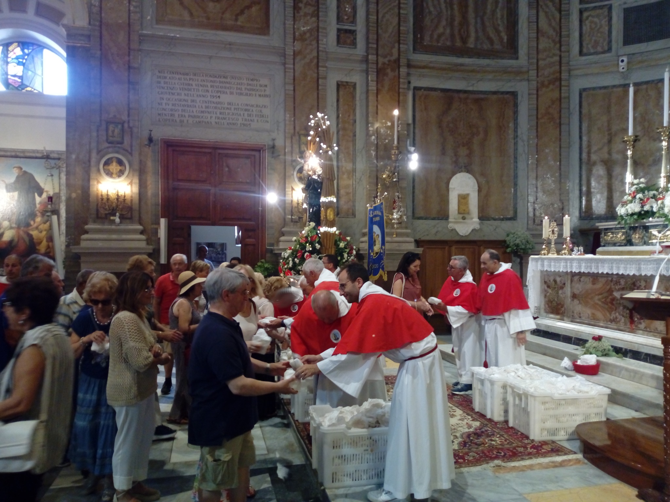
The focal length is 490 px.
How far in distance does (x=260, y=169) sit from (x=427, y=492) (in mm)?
8951

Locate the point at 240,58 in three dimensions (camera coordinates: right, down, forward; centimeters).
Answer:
(-214, -438, 1105)

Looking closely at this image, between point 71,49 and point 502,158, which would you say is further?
point 502,158

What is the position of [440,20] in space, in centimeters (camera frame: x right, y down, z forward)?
(264, -580, 1220)

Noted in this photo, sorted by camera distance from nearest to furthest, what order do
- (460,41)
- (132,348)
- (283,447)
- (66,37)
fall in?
(132,348)
(283,447)
(66,37)
(460,41)

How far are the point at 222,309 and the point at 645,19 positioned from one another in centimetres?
1336

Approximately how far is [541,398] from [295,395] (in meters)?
2.46

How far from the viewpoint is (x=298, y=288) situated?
19.4 ft

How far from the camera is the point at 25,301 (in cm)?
224

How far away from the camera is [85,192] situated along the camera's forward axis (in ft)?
33.2

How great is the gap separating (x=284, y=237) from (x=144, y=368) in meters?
7.68

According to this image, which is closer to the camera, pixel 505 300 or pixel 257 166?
pixel 505 300

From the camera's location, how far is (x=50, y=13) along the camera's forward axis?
1373 cm

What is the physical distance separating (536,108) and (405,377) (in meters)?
10.9

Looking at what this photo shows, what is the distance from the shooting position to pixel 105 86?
1018 centimetres

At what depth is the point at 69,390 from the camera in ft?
7.57

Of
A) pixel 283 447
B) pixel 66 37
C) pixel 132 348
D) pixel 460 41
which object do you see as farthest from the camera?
pixel 460 41

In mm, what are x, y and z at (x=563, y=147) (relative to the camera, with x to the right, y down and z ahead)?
(5687, -2581, 12117)

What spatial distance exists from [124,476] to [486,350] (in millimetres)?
4364

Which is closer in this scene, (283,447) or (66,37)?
(283,447)

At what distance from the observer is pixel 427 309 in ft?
18.9

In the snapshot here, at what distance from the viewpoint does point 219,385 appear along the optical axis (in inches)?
105

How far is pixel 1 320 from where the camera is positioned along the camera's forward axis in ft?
7.66
